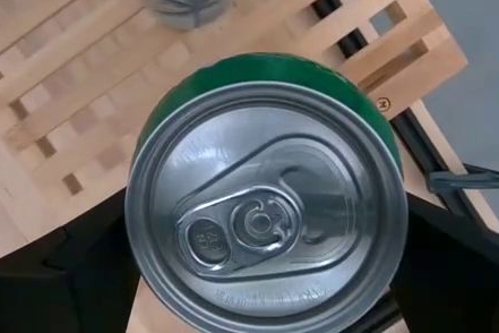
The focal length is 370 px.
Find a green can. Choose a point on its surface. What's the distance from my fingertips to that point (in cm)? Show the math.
Where the fingertips would meet: at (264, 195), depth ~ 10.9 cm
Green can: at (265, 191), depth ~ 8.1 cm
Forward = object depth - fingertip depth = 8.1 - 10.9 = -2.8 cm
Right of the fingertips ~ -0.2 cm
Down from the fingertips ~ -0.6 cm
Total distance = sqrt(forward**2 + right**2 + down**2) = sqrt((-2.8)**2 + (-0.2)**2 + (-0.6)**2) = 2.9 cm
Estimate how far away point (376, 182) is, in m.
0.079
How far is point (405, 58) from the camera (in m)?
0.218
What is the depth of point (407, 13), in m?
0.211
